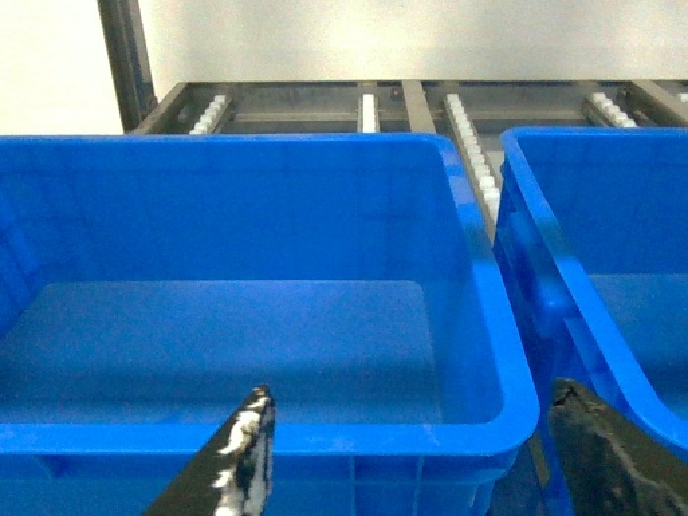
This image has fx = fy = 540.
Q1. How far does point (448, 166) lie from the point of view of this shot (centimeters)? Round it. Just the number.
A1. 43

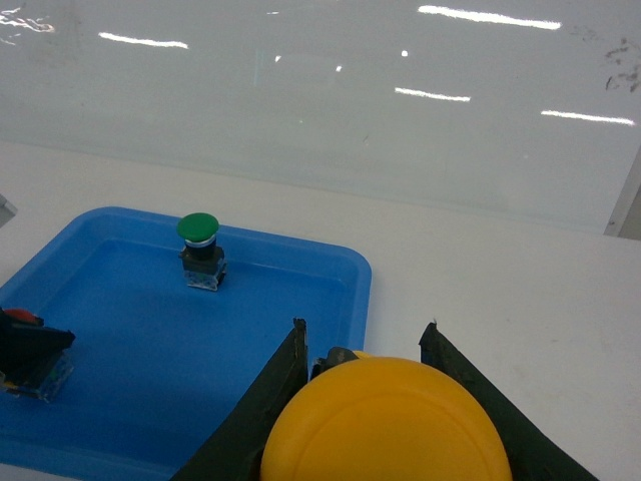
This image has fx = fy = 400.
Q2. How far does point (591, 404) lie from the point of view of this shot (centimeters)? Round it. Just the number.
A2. 36

